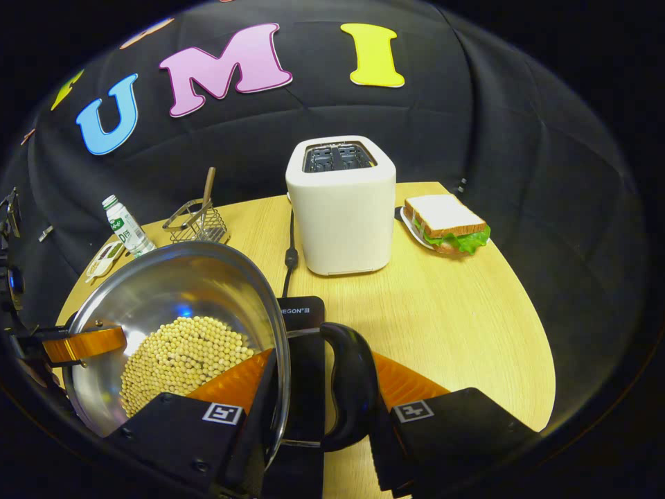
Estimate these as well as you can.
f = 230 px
The range from the camera to the surface at 277,95 is 0.460 m.
The surface at 415,342 lies at roughly 0.221 m from the camera.
Out of the surface at 409,138 and the surface at 405,397, the one further from the camera is the surface at 409,138.
The vector from the surface at 343,242 to the surface at 409,138 has a length of 0.577 m.
The camera sees the surface at 343,242 at a depth of 0.265 m.
The estimated depth of the surface at 478,231 from the camera is 0.297 m.
distance from the surface at 277,95 to the surface at 478,231 is roughly 0.611 m
